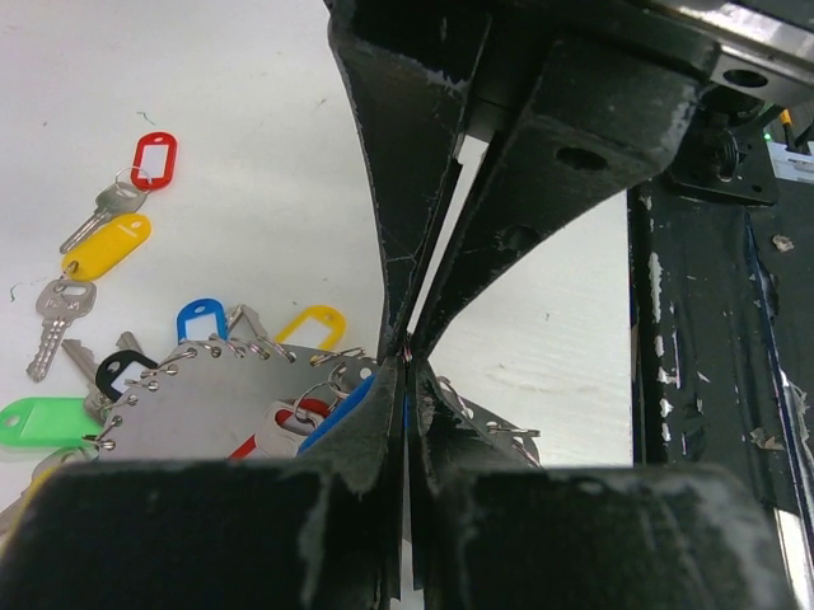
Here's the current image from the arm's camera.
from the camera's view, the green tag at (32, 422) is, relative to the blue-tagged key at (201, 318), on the left.
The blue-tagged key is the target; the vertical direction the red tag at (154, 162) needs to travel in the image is down.
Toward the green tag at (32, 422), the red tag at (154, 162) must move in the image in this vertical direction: down.
